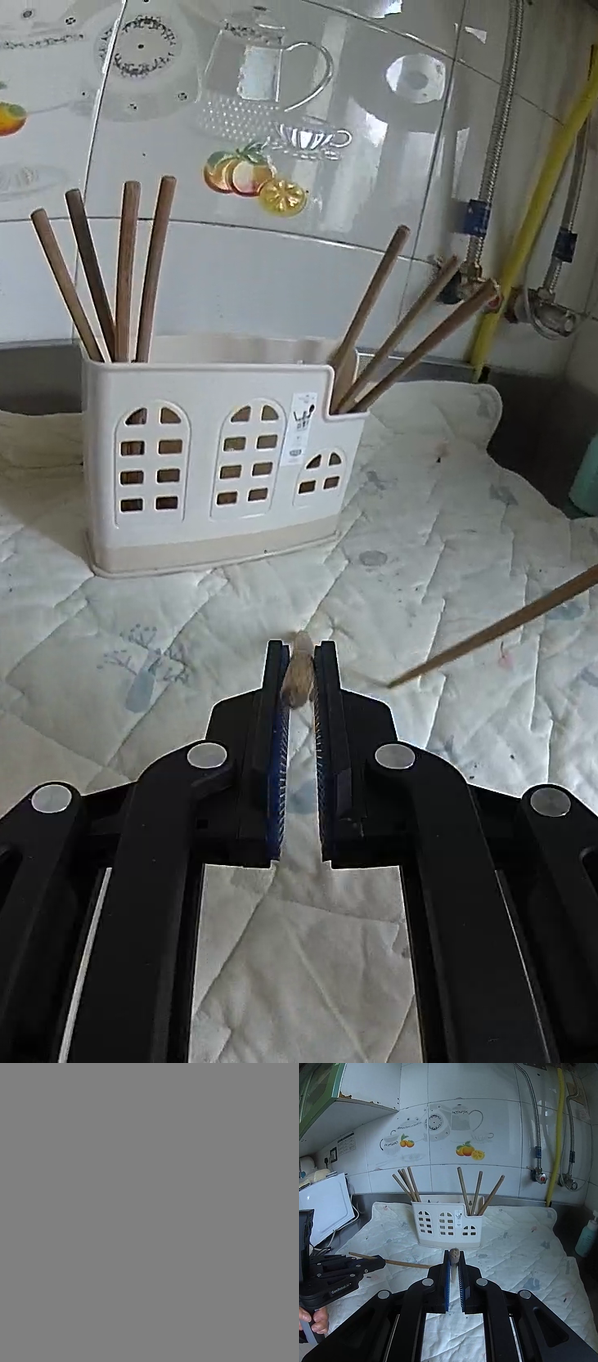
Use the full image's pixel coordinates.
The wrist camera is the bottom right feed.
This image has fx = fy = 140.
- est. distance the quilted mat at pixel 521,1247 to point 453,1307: 275 millimetres
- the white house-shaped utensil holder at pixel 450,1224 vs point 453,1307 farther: The white house-shaped utensil holder at pixel 450,1224
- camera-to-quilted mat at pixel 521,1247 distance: 384 millimetres
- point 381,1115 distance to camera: 440 millimetres
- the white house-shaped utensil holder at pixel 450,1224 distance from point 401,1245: 175 millimetres
